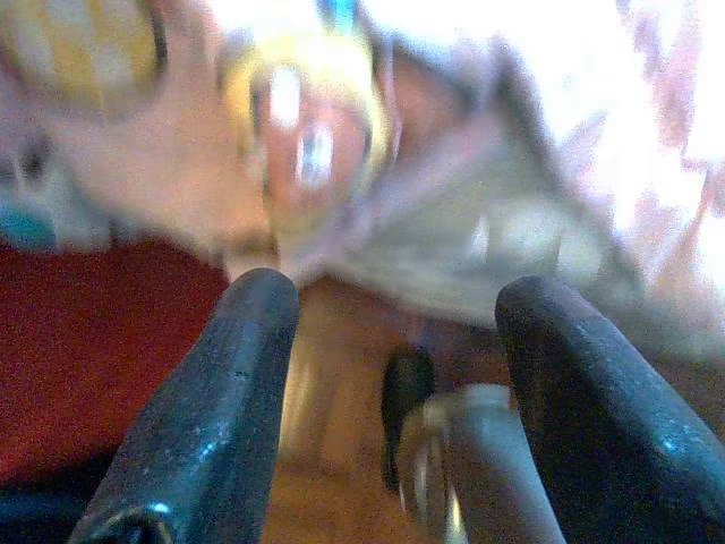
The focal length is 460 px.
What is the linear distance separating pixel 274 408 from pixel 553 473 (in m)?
0.048

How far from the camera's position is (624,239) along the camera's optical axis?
0.258m

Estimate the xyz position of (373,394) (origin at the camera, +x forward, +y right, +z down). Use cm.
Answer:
(63.4, 1.7, 17.5)

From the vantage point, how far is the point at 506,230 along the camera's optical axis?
0.896 ft

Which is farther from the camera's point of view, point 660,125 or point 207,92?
point 660,125

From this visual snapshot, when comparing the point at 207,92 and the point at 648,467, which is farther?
the point at 207,92

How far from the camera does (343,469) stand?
622 millimetres

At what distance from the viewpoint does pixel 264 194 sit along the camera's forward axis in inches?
8.11

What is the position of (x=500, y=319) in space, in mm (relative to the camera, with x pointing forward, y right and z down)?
(102, 31, 11)

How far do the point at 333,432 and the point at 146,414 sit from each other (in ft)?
1.979

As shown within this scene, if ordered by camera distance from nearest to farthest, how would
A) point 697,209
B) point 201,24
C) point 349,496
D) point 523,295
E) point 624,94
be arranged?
point 523,295 < point 201,24 < point 624,94 < point 697,209 < point 349,496

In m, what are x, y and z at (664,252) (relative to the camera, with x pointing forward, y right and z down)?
(0.255, 0.172, -0.010)

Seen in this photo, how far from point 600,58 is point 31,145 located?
255mm

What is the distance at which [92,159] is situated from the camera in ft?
0.704

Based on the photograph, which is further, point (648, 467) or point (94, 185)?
point (94, 185)

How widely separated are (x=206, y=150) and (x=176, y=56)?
3.8cm

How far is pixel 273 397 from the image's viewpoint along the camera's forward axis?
0.075 m

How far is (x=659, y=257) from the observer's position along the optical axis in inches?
10.17

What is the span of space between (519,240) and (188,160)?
0.636 feet

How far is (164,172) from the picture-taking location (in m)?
0.213

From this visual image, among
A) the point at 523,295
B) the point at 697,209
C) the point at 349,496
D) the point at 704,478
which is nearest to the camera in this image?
the point at 704,478

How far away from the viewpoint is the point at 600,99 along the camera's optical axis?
0.654ft

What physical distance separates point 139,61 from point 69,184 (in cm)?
8.0
